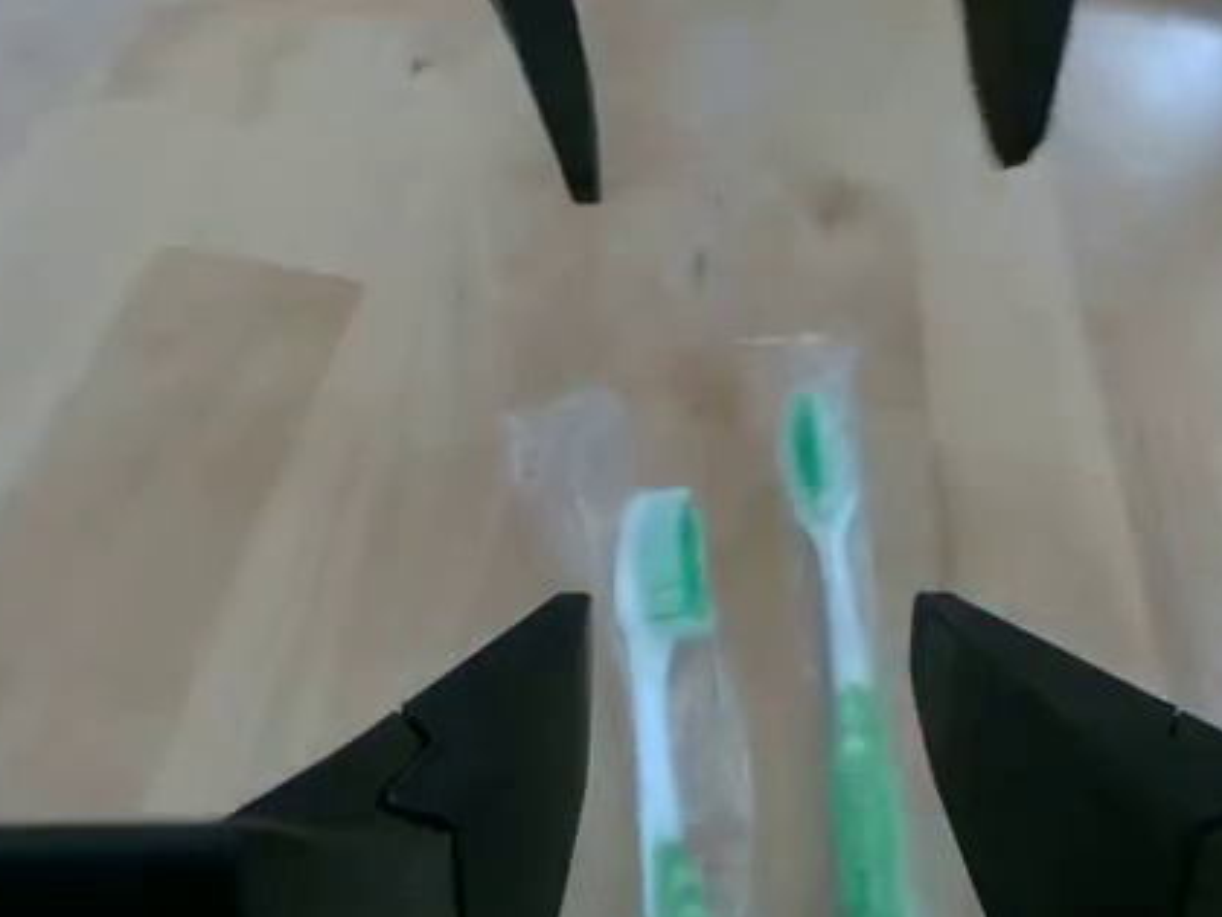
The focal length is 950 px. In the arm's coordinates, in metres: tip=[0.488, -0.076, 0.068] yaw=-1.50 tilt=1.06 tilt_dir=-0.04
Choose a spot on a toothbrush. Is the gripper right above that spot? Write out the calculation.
Toothbrush: at (664, 615)
Spot straight below the gripper: (648, 824)
Offset right in the image ≈ 0.003 m
Offset up in the image ≈ 0.039 m
Image right, in the arm's axes = (cos(yaw), sin(yaw)) = (cos(-1.50), sin(-1.50)) = (0.071, -0.997)
Image up, in the arm's axes = (-sin(yaw), cos(yaw)) = (0.997, 0.071)
Move = offset right × image right + offset up × image up = 0.003 × (0.071, -0.997) + 0.039 × (0.997, 0.071) = (0.039, 0.000) m
Goal = tip + move = (0.488, -0.076) + (0.039, 0.000) = (0.527, -0.076) m
Length of the move = √(0.039² + 0.000²) = 0.039 m
Lined up (within 0.02 m)? 0.039 ≥ 0.02, so no
